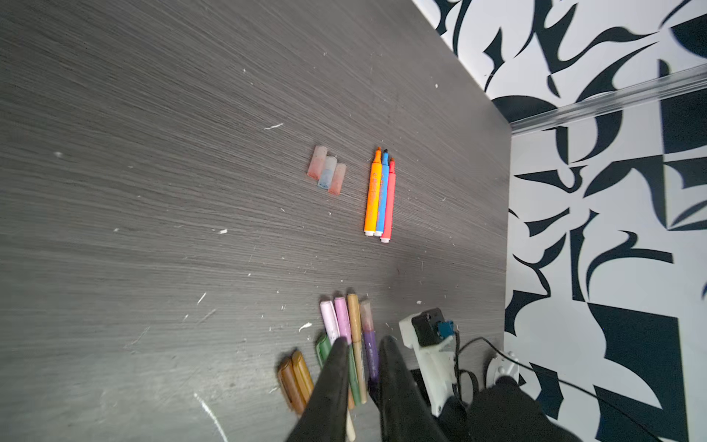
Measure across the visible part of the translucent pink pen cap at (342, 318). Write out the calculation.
Real size ≈ 5.7 cm
Edges: (339, 296), (347, 343)
Apparent size = √((347 - 339)² + (343 - 296)²) = 48 px
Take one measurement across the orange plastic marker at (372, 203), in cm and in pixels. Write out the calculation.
Real size ≈ 12.4 cm
Edges: (369, 235), (379, 147)
Apparent size = √((379 - 369)² + (235 - 147)²) = 89 px
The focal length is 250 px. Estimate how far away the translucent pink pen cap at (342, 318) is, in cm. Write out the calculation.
Depth = focal length · real size / apparent size = 250 · 5.7 / 48 = 29.7 cm
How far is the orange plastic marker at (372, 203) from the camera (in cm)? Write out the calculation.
Depth = focal length · real size / apparent size = 250 · 12.4 / 89 = 34.8 cm
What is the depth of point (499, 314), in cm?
63.0
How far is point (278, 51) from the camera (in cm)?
28.2
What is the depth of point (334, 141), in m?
0.327
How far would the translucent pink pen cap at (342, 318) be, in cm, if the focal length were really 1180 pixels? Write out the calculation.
Depth = focal length · real size / apparent size = 1180 · 5.7 / 48 = 140.1 cm
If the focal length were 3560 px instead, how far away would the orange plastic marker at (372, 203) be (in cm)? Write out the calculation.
Depth = focal length · real size / apparent size = 3560 · 12.4 / 89 = 496.0 cm
